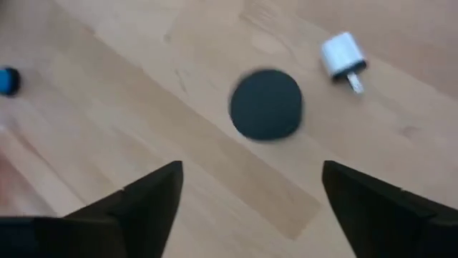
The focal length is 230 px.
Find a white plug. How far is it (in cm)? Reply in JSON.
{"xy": [344, 60], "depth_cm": 19.1}
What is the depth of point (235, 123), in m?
0.147
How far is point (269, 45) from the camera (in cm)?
23.8
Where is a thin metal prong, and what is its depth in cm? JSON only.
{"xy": [358, 89], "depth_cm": 19.7}
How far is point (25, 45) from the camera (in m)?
0.345
